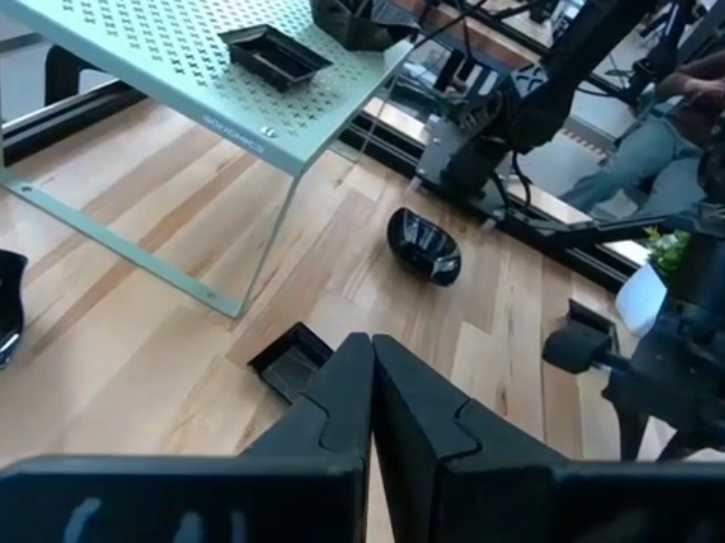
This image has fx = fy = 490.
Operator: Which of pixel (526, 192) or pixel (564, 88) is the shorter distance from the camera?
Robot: pixel (564, 88)
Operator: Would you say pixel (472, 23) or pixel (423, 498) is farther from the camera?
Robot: pixel (472, 23)
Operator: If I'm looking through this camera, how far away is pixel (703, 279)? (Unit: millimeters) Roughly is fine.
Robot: 352 millimetres
